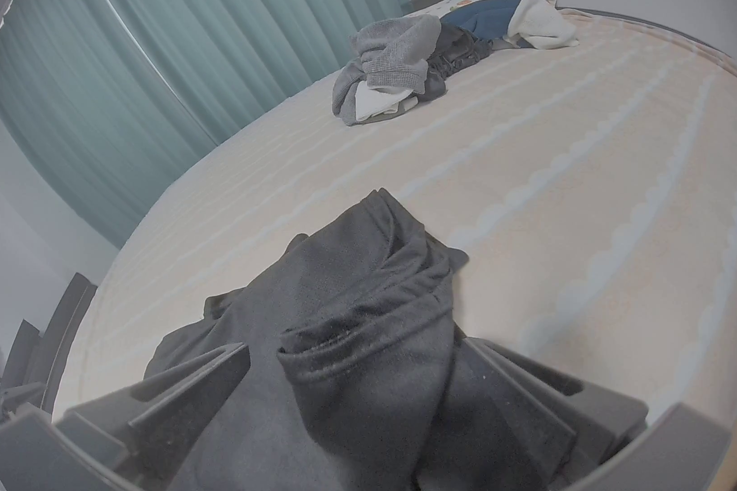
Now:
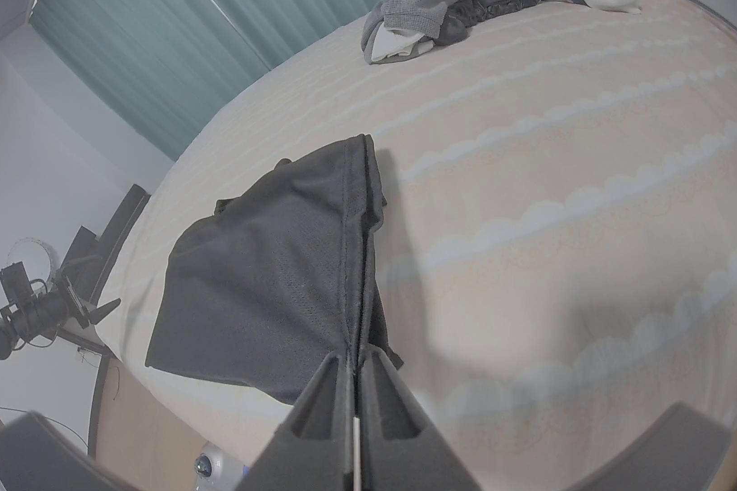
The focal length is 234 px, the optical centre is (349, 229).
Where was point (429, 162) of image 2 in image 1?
[498, 214]
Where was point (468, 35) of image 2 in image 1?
[446, 89]
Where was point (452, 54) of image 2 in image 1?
[443, 108]
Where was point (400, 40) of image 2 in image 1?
[386, 98]
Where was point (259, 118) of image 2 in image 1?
[224, 193]
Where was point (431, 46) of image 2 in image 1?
[415, 102]
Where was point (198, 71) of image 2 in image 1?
[142, 148]
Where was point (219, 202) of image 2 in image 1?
[210, 300]
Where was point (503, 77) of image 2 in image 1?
[511, 122]
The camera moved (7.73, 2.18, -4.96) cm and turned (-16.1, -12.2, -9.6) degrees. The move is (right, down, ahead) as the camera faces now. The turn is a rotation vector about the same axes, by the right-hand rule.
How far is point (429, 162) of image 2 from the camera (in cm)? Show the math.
Same point in image 1: (498, 214)
Lens distortion: too large to triangulate
Depth by eye ~ 16.6 cm
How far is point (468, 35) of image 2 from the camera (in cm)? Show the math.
Same point in image 1: (446, 89)
Lens distortion: too large to triangulate
Depth by eye ~ 26.0 cm
